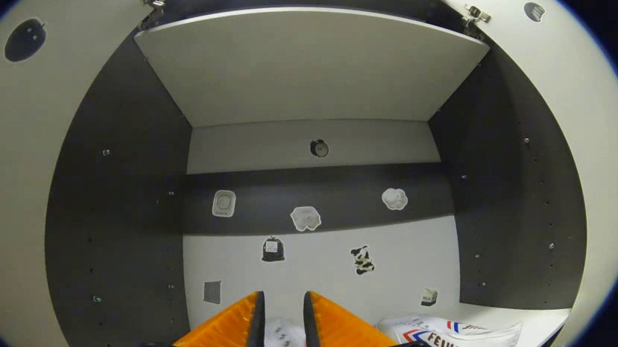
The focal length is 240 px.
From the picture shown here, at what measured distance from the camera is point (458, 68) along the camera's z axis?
28.8 centimetres

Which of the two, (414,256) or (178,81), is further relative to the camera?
(414,256)

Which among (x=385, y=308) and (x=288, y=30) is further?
(x=385, y=308)

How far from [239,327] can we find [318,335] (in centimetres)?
4.1

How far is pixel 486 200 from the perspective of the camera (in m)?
0.297

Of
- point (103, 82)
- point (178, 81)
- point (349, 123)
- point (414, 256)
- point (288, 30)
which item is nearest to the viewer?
point (103, 82)

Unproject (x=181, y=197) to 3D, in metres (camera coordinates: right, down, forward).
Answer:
(-0.208, 0.044, 0.348)

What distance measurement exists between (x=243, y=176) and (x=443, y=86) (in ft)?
1.267

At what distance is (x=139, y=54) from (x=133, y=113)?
9.3cm

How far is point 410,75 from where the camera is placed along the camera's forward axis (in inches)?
12.49

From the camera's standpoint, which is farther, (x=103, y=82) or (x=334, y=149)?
(x=334, y=149)

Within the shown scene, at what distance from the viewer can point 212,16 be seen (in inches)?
7.85

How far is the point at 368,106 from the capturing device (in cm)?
40.0

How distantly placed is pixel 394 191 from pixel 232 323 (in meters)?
0.354

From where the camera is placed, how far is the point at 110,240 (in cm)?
16.0

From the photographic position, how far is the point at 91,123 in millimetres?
141

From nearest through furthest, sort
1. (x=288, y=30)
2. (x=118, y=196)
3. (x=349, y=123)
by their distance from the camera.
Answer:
(x=118, y=196) → (x=288, y=30) → (x=349, y=123)

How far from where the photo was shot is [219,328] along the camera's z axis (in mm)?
88

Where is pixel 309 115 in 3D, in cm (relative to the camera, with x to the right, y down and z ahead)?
(0.1, -11.8, 41.9)

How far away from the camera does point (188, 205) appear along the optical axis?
35.6cm

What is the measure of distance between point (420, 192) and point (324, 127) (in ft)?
0.718

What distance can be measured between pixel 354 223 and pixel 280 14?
13.72 inches

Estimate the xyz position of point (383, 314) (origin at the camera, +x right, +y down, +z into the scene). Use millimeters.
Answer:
(131, 261, 316)
